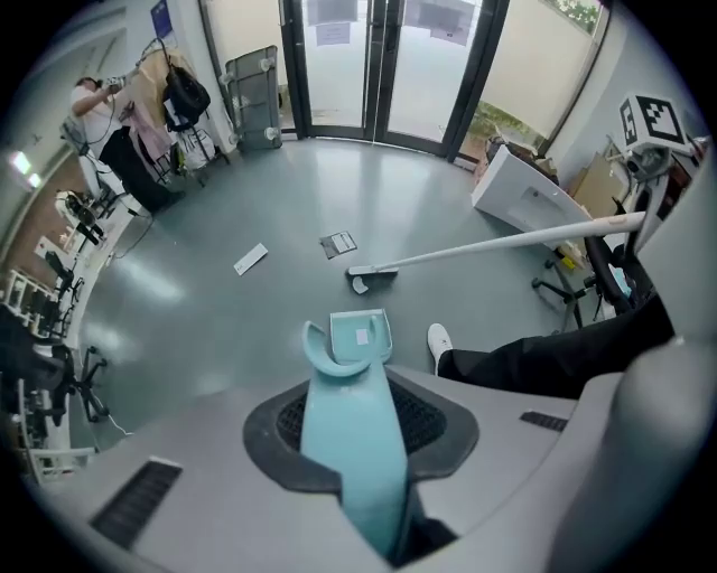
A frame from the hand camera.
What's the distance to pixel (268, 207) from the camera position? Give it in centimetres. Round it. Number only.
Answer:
106
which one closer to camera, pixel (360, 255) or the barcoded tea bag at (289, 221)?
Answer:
not visible
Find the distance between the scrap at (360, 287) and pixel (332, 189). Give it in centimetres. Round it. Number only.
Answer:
82
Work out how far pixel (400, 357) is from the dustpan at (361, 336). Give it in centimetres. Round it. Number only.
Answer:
20
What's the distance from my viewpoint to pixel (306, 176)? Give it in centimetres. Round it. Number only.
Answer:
123
